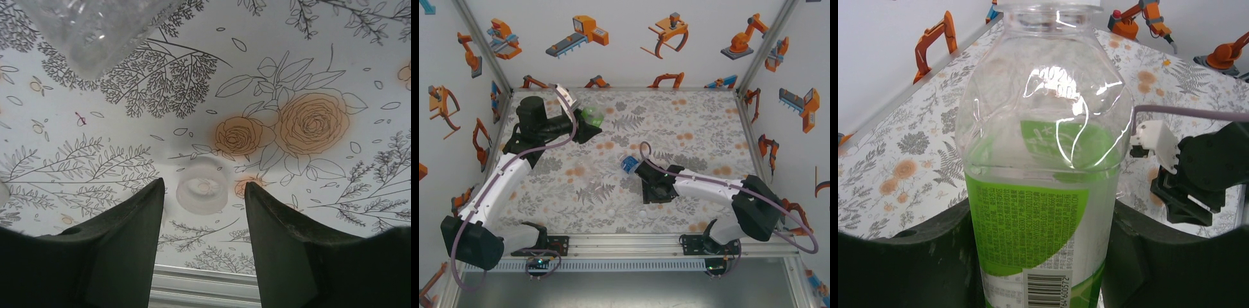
Q: Distance from camera: which is greater, the worktop at 334,77 or the spot at pixel 272,227?
A: the worktop at 334,77
Q: More than 10 cm between the camera and the spot at pixel 295,136?
A: yes
Q: Which of these two is further from the camera: the spot at pixel 53,74, the spot at pixel 110,234?
A: the spot at pixel 53,74
Q: Of the spot at pixel 100,237 and the spot at pixel 255,47, which sits deeper in the scene?
A: the spot at pixel 255,47
Q: Estimate depth: the spot at pixel 33,71. Round it.
A: 13 cm
Q: What is the direct line distance between the worktop at 334,77 and the spot at pixel 53,74? Round it.
A: 15 cm
